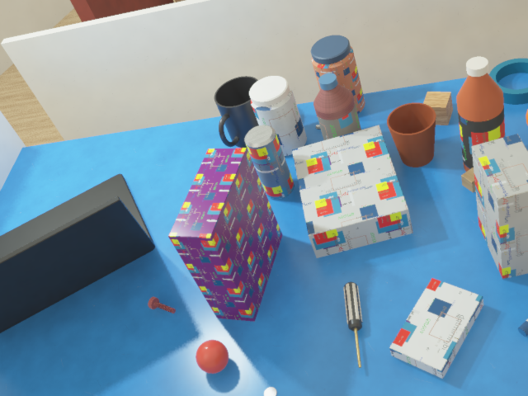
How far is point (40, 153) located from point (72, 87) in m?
0.203

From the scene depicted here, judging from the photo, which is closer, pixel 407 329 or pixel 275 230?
pixel 407 329

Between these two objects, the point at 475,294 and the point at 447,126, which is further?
the point at 447,126

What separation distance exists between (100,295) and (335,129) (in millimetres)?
493

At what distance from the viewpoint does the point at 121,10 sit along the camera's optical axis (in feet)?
6.408

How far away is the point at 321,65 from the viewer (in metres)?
1.198

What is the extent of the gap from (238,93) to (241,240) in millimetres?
436

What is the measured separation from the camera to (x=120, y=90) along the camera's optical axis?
1596 millimetres

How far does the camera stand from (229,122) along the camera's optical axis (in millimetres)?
1267

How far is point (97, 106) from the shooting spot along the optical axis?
1.643 m

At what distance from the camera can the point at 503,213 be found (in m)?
0.852

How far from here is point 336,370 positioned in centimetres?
92.7

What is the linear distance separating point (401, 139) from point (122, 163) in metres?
0.591

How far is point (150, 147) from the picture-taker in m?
1.396

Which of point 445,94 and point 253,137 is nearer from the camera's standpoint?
point 253,137

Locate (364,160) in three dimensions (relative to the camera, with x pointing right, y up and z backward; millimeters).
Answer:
(165, 62, -1108)

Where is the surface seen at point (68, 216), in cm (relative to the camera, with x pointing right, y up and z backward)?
(-37.6, -3.6, -129.9)
